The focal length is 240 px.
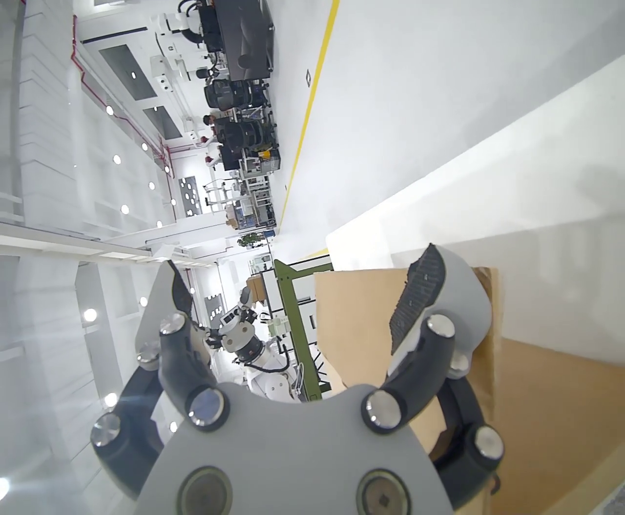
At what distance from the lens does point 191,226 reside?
632.8 centimetres

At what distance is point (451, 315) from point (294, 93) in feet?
10.940

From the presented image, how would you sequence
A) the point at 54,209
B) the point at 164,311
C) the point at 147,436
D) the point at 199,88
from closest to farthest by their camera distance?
the point at 147,436 < the point at 164,311 < the point at 54,209 < the point at 199,88

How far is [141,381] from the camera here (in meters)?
0.074

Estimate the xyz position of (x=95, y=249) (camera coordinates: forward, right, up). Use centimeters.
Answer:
(455.6, -420.3, -2.1)

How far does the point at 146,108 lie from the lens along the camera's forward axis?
6.398 meters

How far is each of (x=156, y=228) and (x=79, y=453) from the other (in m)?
4.874

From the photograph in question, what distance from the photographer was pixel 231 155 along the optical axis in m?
4.408

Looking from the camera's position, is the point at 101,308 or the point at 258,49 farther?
the point at 101,308

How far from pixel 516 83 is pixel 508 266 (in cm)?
75.7

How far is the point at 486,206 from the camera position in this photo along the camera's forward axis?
0.643 feet

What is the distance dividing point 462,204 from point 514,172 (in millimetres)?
56

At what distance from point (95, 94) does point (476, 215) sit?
7.996m

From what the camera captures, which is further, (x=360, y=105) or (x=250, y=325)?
(x=360, y=105)

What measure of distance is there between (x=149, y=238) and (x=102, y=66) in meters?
4.398

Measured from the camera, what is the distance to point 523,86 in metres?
0.571

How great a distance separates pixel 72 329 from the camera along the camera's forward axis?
404.5 cm

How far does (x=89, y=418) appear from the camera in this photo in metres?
3.792

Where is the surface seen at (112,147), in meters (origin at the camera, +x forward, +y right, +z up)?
(5.565, -4.743, 2.528)

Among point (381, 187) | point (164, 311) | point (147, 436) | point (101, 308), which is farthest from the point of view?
point (101, 308)

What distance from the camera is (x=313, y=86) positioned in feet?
7.076

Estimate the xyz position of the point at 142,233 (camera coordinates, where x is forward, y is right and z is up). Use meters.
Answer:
(6.044, -4.226, 0.383)

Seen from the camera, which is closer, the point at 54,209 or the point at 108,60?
the point at 54,209
